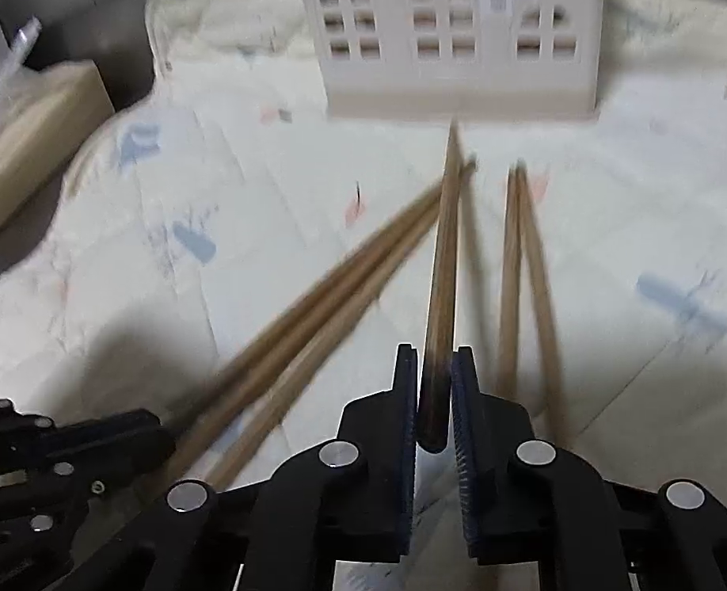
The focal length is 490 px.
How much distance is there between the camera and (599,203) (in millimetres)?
226

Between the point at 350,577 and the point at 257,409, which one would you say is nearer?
the point at 350,577

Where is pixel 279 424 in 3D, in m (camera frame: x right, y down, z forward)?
(-0.033, 0.051, 0.185)

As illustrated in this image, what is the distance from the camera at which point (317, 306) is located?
0.713 feet

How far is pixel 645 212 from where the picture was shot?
216 mm

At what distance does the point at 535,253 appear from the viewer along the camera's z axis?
8.25 inches

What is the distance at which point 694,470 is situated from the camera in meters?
0.132

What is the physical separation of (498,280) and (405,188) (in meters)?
0.087

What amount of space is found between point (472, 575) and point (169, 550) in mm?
106

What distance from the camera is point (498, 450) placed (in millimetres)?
86

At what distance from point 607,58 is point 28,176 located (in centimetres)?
52.9

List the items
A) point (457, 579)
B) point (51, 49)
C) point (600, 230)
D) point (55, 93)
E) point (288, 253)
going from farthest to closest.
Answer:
point (51, 49)
point (55, 93)
point (288, 253)
point (600, 230)
point (457, 579)

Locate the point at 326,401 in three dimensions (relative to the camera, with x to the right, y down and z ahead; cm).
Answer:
(-1.5, 4.1, 18.8)

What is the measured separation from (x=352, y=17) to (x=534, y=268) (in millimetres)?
194

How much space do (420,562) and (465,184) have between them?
7.59 inches

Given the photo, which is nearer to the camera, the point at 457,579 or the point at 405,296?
the point at 457,579

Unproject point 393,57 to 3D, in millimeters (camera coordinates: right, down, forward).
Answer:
(17, -150, 283)

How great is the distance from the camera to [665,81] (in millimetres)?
292

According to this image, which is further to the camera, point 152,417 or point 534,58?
point 534,58

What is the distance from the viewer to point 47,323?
0.248 m

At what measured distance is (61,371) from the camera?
0.731 ft

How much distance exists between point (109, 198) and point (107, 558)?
32.3 cm

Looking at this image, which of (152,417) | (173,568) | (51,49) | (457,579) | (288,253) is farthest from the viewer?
(51,49)
